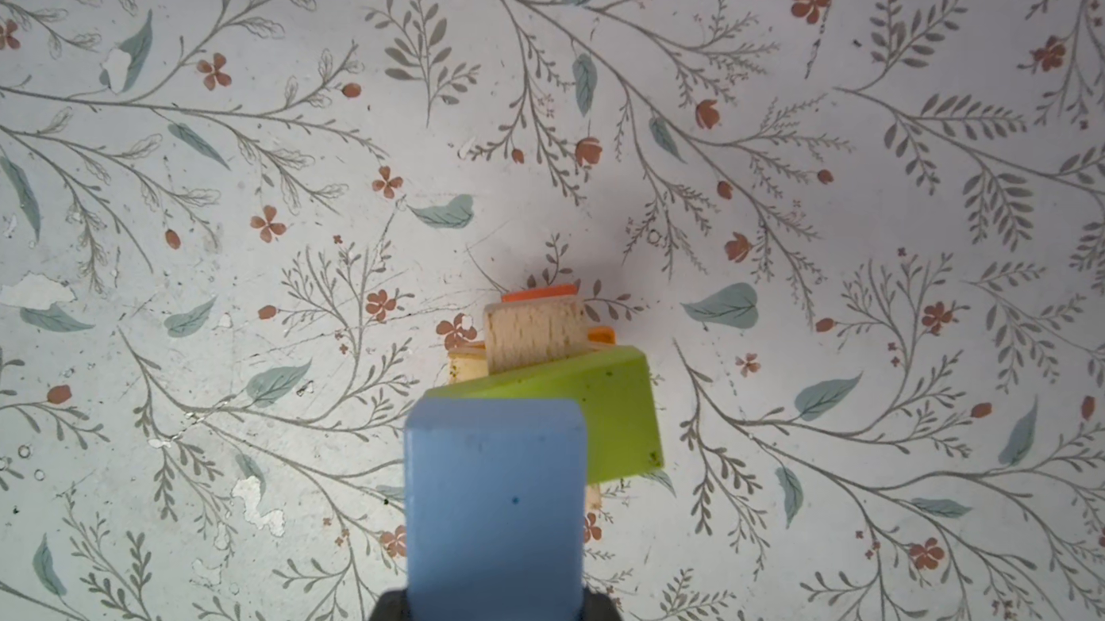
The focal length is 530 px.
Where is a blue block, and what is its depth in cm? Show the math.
Pixel: (494, 454)
Edge pixels: (408, 588), (582, 590)
Apparent span = √((582 - 408)² + (590 - 588)²) = 174 px
True span ≈ 2.8 cm
Depth = focal length × true span / apparent span = 530 × 2.8 / 174 = 8.5 cm
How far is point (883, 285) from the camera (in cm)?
24.0
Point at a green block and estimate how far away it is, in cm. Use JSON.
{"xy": [606, 378], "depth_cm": 13.6}
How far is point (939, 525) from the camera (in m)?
0.253
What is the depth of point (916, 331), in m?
0.243
